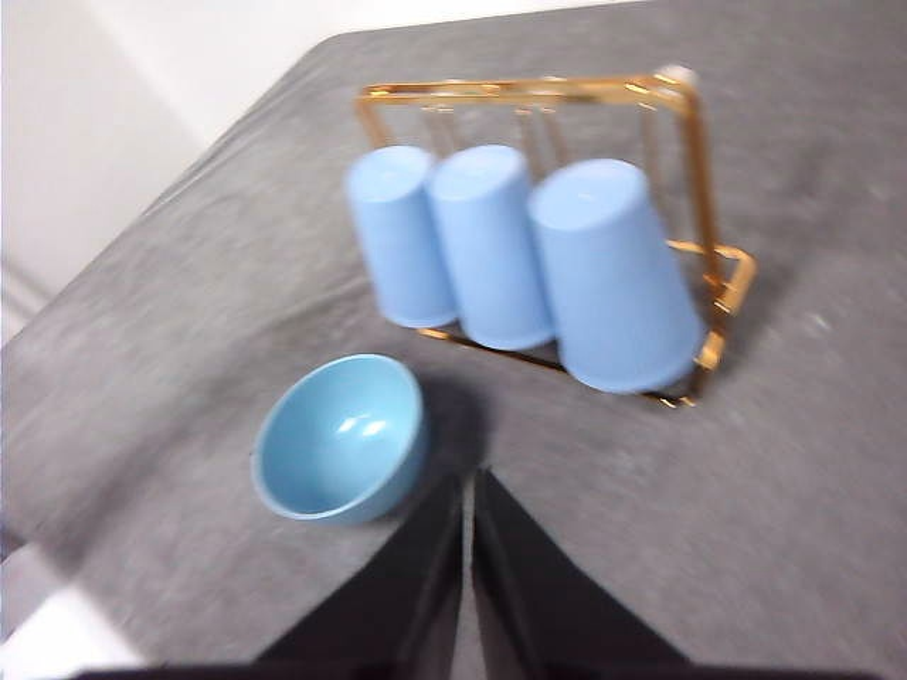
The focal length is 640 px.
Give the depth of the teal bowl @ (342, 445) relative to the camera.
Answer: 454 millimeters
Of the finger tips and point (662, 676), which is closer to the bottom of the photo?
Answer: point (662, 676)
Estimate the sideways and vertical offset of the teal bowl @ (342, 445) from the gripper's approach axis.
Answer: left 87 millimeters, then down 164 millimeters
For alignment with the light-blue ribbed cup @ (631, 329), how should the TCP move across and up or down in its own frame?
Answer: right 86 millimeters, then down 44 millimeters
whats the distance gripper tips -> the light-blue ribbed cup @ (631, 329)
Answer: 228 millimeters
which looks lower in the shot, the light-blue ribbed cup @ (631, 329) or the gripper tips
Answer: the gripper tips
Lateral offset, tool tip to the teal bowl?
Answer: left 87 millimeters
